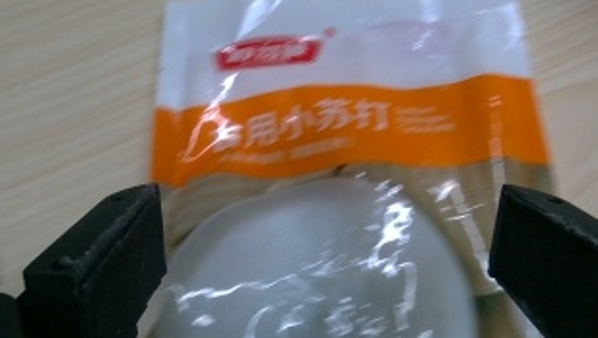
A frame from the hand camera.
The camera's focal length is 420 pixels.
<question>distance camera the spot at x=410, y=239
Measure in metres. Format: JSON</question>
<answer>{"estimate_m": 0.135}</answer>
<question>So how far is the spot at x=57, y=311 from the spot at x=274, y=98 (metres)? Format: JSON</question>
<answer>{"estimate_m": 0.124}</answer>
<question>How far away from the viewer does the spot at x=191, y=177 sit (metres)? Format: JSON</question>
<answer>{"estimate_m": 0.158}</answer>
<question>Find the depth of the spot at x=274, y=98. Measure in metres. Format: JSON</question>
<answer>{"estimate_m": 0.172}</answer>
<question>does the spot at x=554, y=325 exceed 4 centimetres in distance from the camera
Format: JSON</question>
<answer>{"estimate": true}</answer>
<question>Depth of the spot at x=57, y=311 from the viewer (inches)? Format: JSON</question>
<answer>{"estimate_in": 2.4}</answer>
